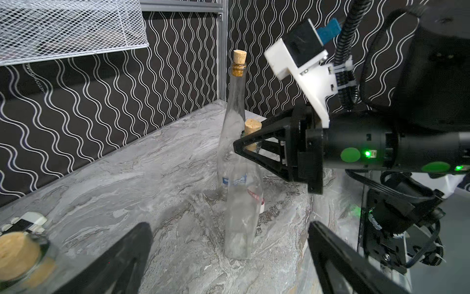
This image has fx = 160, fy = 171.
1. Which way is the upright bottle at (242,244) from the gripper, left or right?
right
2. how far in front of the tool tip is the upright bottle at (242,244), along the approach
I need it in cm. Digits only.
13.4
